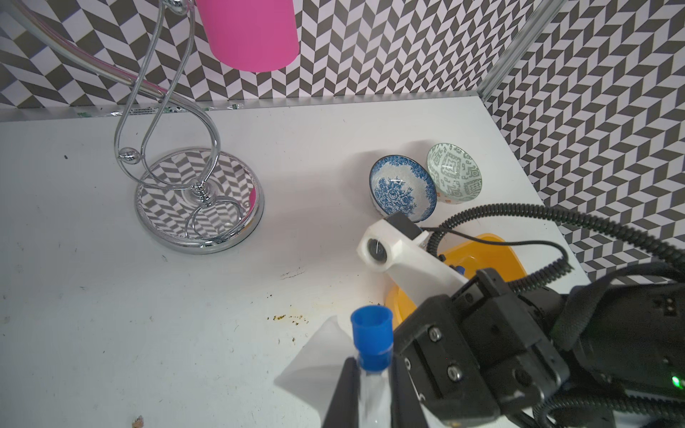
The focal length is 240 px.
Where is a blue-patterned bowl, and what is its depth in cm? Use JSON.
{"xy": [400, 183], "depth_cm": 44.7}
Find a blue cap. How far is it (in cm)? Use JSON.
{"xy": [372, 318], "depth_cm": 8.6}
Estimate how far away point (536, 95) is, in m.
0.597
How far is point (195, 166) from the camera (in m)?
0.346
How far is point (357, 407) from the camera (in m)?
0.069
